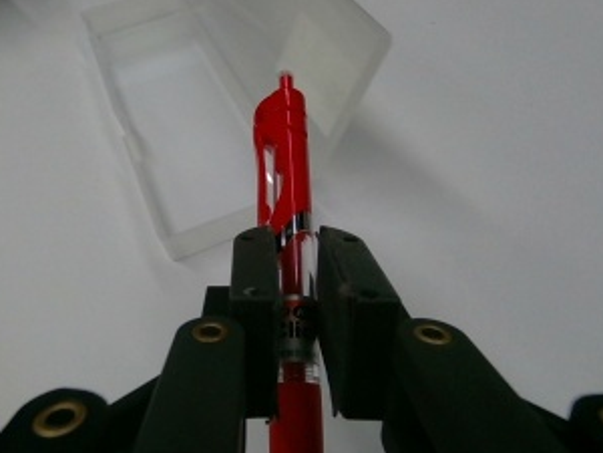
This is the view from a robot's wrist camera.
### is the spot at pixel (384, 294) behind the spot at pixel (567, 33) depth-wise
Answer yes or no.
no

### If I'm looking through this camera, how far away is the spot at pixel (137, 309)?
Its depth is about 0.189 m.

### depth from camera for the spot at pixel (308, 13)
The camera is 0.195 m from the spot at pixel (308, 13).

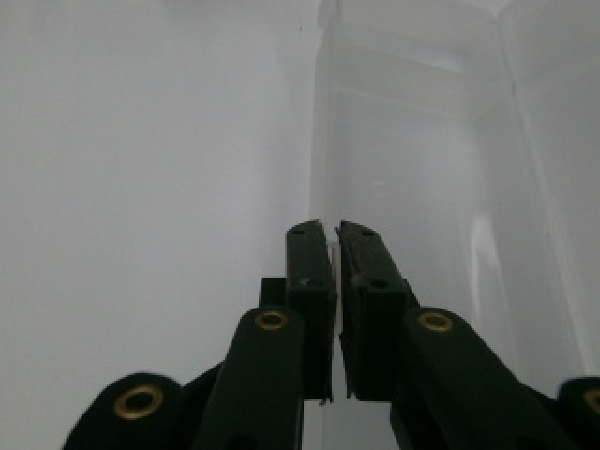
### is the spot at pixel (184, 270) behind the spot at pixel (120, 139) depth-wise
Answer yes or no.
no

### If I'm looking through this camera, how far away is the spot at pixel (404, 100)?
Its depth is about 0.146 m.

### depth from camera for the spot at pixel (205, 167)
The camera is 0.159 m from the spot at pixel (205, 167).

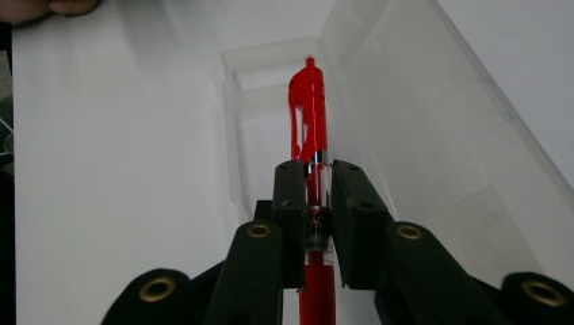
### is the spot at pixel (370, 60) behind the spot at pixel (27, 46) depth-wise
Answer yes or no.
no

### If I'm looking through this camera, how far away is the spot at pixel (299, 282)?
Its depth is about 0.074 m.

### depth from camera for the spot at pixel (91, 301)
The camera is 0.152 m from the spot at pixel (91, 301).

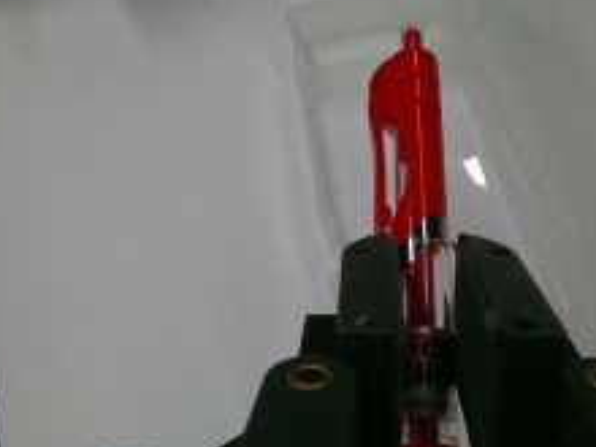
### is the spot at pixel (123, 223) behind the spot at pixel (253, 329) depth-wise
Answer yes or no.
yes

### If I'm looking through this camera, how far away is the spot at pixel (350, 134)?
Its depth is about 0.246 m.

### depth from camera for the spot at pixel (69, 356)
The camera is 0.211 m from the spot at pixel (69, 356).

